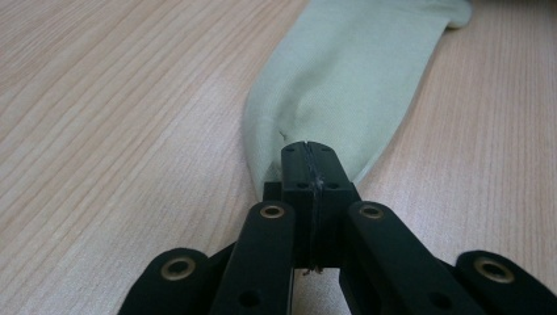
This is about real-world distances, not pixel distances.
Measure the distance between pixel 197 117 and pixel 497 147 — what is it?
0.137 meters

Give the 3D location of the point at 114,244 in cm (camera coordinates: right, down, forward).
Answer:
(-5.7, 3.0, 9.9)

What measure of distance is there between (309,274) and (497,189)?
88 mm

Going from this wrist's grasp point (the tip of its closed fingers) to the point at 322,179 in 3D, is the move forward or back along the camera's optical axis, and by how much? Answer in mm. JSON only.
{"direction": "back", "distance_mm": 33}

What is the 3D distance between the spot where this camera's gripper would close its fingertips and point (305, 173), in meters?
0.031

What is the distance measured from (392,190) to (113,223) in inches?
4.22

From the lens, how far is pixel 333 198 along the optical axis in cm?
7.6

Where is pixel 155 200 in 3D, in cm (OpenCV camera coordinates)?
(-4.7, 1.6, 10.8)

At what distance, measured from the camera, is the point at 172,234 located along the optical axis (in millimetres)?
102

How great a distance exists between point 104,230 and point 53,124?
0.191 feet

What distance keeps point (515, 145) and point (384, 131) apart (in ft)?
0.205

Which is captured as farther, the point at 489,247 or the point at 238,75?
the point at 238,75

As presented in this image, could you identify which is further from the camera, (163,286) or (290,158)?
(290,158)

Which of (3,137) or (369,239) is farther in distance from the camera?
(3,137)

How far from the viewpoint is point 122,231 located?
102 millimetres

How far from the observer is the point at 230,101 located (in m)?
0.134

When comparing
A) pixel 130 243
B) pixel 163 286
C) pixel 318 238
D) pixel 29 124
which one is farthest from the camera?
pixel 29 124

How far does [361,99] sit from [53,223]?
0.131 metres

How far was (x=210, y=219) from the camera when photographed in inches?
4.15

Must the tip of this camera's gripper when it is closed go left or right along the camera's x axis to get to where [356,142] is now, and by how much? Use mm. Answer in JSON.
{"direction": "right", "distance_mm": 20}

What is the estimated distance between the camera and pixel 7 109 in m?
0.125

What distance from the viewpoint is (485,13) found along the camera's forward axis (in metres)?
0.184

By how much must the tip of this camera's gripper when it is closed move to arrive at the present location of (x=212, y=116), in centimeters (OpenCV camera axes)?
(-4.0, -2.6, 1.6)

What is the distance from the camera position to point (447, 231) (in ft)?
0.354

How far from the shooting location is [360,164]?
0.107 metres

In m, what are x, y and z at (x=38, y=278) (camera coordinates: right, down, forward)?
(-0.078, 0.040, 0.092)

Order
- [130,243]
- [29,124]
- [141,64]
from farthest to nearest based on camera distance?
[141,64] > [29,124] > [130,243]
